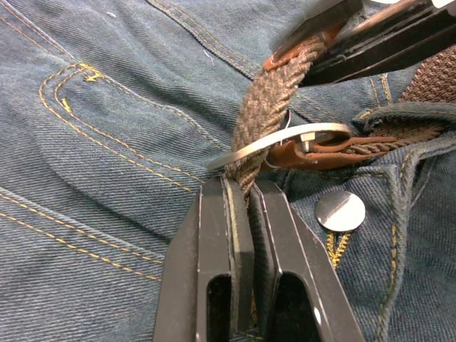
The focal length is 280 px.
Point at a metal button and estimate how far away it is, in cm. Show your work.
Position in the image: (340, 211)
Edges: (314, 210), (365, 210)
Span in pixels = 365 - 314 = 51 px
Real span ≈ 1.6 cm
Depth = focal length × real span / span in pixels = 280 × 1.6 / 51 = 8.8 cm
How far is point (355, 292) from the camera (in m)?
0.080
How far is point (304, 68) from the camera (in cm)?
8.8
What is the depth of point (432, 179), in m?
0.114
